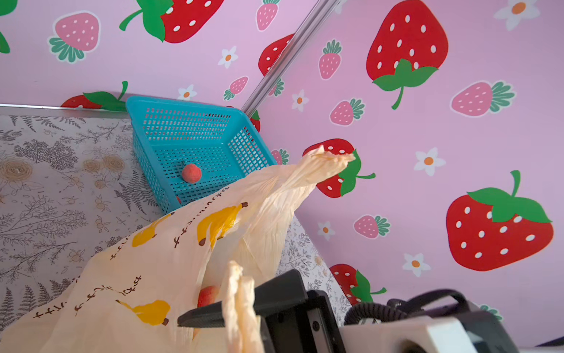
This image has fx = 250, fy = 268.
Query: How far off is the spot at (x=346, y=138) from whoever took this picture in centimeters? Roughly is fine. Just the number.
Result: 76
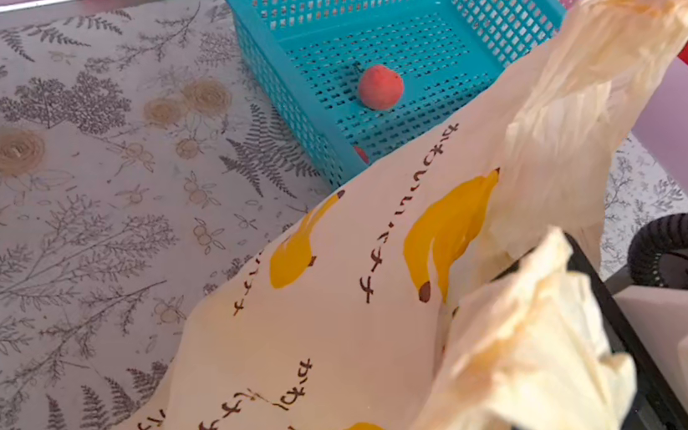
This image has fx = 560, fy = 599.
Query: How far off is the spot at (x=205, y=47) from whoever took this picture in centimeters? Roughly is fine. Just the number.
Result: 57
